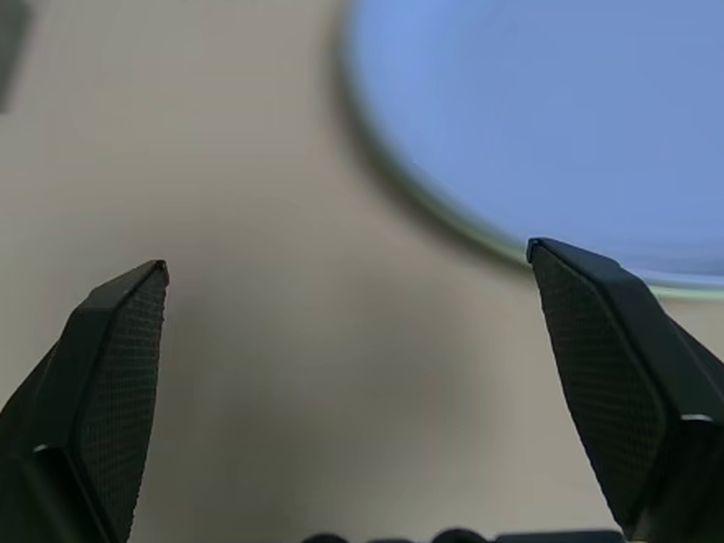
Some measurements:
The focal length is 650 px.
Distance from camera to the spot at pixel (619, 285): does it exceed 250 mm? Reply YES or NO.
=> NO
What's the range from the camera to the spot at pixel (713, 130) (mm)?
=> 199 mm
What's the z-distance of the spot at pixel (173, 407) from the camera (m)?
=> 0.189 m
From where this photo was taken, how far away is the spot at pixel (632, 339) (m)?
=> 0.093 m
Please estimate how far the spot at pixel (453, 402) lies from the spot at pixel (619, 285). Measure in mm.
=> 87 mm
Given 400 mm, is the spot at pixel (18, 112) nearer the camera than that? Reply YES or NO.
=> YES
